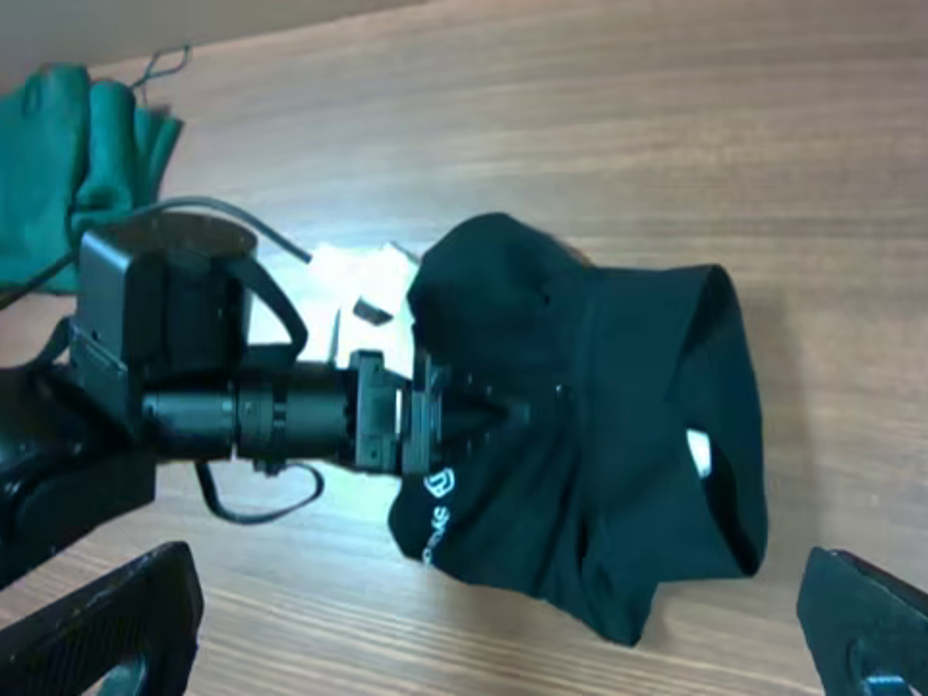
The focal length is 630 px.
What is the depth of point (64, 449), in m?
0.245
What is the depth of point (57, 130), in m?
0.640
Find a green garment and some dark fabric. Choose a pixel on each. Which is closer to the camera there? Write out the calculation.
Green garment: at (62, 153), depth ≈ 62.6 cm
Dark fabric: at (573, 519), depth ≈ 39.2 cm
Comparison: 39.2 < 62.6
Answer: dark fabric
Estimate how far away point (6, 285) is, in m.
0.629
